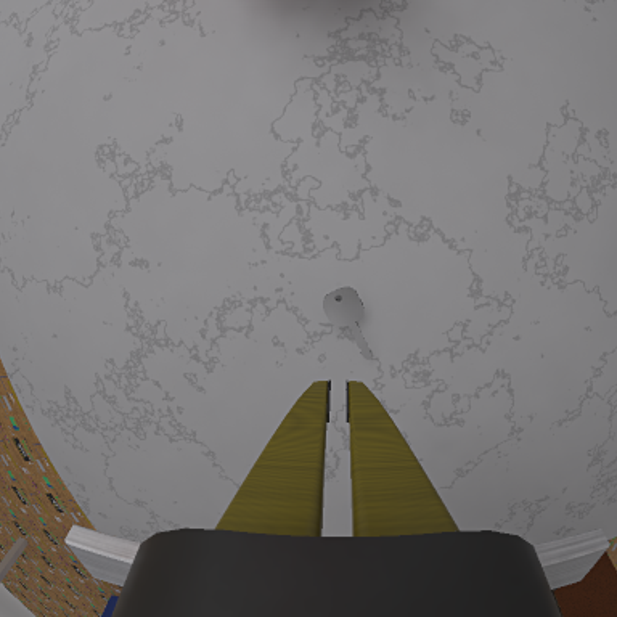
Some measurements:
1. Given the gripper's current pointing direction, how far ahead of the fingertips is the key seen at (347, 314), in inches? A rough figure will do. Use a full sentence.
The along-axis distance from the fingertips to the key seen at (347, 314) works out to 3 inches.
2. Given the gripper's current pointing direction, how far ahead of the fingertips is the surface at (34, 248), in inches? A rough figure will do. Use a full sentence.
The along-axis distance from the fingertips to the surface at (34, 248) works out to 4 inches.
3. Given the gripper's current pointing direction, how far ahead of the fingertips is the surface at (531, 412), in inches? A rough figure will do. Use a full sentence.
The along-axis distance from the fingertips to the surface at (531, 412) works out to 3 inches.
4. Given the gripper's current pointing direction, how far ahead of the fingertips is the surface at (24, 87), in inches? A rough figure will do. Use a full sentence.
The along-axis distance from the fingertips to the surface at (24, 87) works out to 4 inches.
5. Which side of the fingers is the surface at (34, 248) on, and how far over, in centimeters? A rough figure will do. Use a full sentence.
Centering the tool tip on the surface at (34, 248) calls for a sideways translation of 23 centimeters left.
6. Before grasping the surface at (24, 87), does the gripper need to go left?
yes
